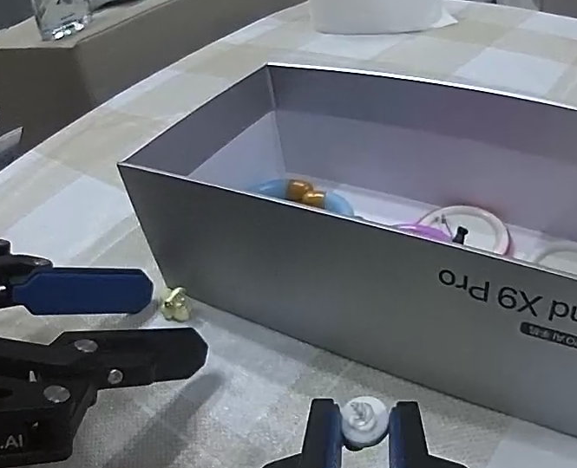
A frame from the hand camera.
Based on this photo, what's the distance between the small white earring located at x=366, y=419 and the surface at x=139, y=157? 135 mm
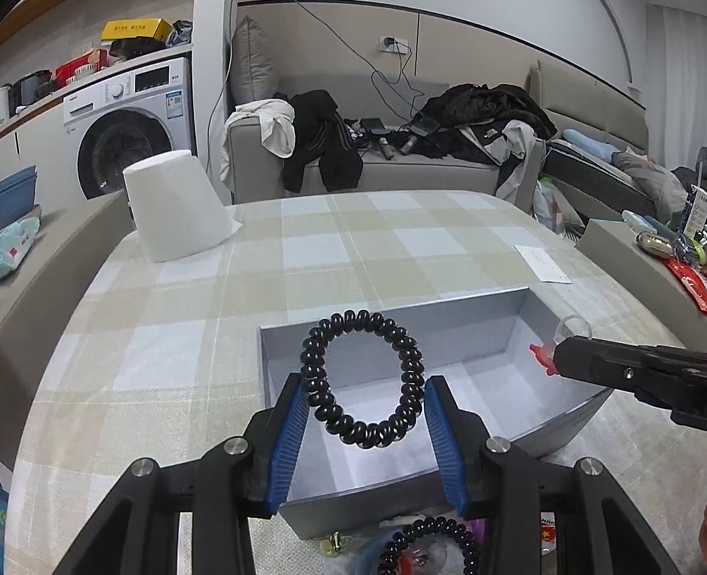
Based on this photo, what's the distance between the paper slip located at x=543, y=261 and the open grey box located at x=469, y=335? 236 mm
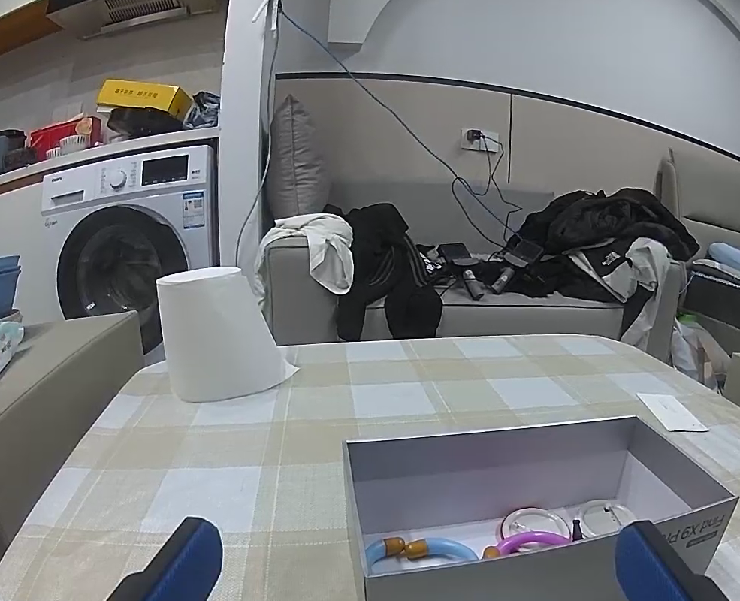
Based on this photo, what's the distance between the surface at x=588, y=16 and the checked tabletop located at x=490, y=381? 2284 mm
